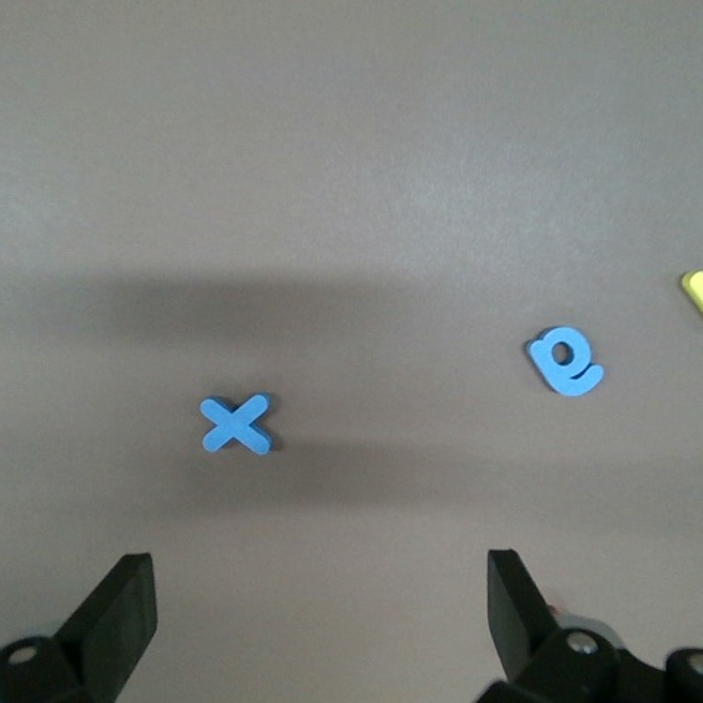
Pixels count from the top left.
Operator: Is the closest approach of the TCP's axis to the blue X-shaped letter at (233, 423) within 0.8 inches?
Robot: nope
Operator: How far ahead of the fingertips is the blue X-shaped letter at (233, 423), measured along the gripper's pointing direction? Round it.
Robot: approx. 4 inches
